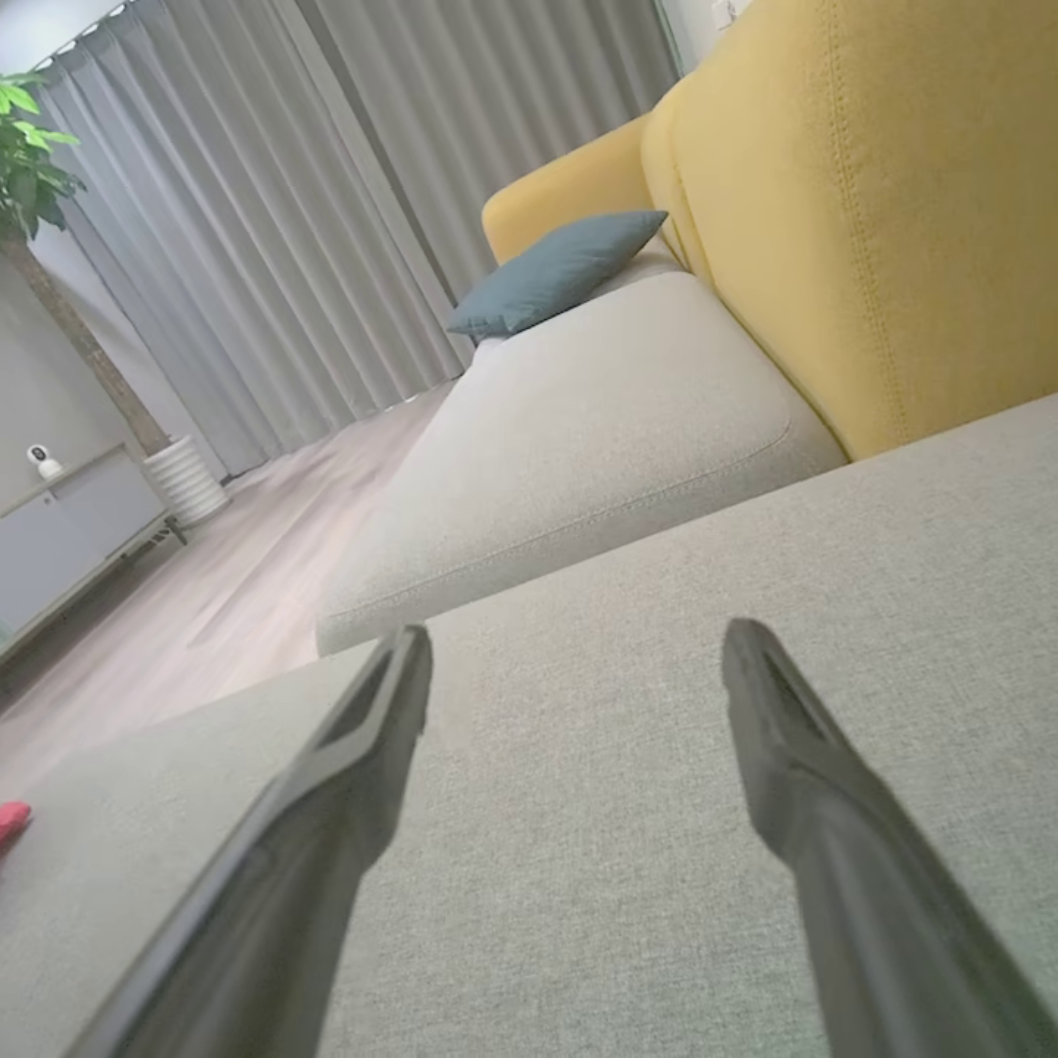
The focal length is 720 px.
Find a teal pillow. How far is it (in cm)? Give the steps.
Location: (575, 259)
Edge pixels: (468, 334), (646, 211)
Size in pixels = √((646 - 468)² + (334 - 211)²) = 216 px
Real size ≈ 51.4 cm
Depth = focal length × real size / size in pixels = 720 × 51.4 / 216 = 171.3 cm
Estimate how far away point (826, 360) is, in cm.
62.8
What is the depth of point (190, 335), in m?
3.869
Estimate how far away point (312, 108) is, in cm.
330.0
